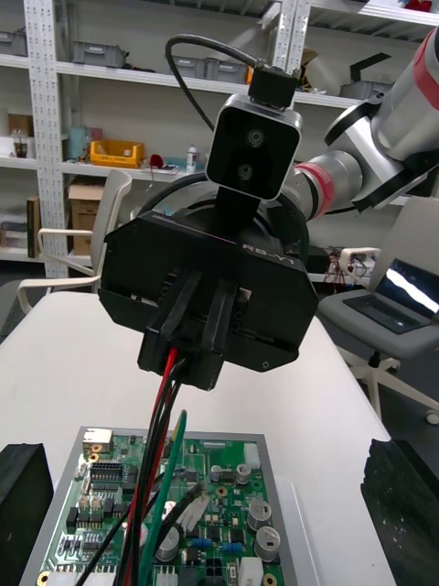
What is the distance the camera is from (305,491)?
19.38 inches

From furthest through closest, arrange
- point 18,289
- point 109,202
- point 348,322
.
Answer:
point 348,322 > point 109,202 > point 18,289

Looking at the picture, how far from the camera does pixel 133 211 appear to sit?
2.696m

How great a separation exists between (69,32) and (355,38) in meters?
1.892

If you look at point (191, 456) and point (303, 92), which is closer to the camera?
point (191, 456)

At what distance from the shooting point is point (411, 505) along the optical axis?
81 mm

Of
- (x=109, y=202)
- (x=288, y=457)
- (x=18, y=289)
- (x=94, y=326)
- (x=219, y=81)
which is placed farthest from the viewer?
(x=219, y=81)

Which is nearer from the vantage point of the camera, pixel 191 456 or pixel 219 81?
pixel 191 456

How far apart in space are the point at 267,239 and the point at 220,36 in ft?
9.142

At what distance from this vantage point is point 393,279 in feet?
5.873

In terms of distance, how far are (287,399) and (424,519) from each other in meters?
0.613

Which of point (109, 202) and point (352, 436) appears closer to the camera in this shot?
point (352, 436)

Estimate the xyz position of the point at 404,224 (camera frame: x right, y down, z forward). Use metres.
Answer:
(0.936, -0.333, 1.773)

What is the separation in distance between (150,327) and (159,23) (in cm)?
288.2

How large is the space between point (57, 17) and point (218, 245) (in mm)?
2654

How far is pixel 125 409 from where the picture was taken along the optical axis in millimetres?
586

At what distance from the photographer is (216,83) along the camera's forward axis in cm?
221.1

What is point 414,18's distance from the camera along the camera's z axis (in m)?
2.104

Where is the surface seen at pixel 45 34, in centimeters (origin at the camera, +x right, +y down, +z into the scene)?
(-98.1, -147.7, 203.4)

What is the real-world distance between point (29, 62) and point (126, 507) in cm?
256.9

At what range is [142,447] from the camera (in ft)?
1.156

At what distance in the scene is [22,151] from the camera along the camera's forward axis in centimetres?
241.5

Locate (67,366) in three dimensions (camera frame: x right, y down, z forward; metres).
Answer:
(-0.277, 0.140, 0.664)
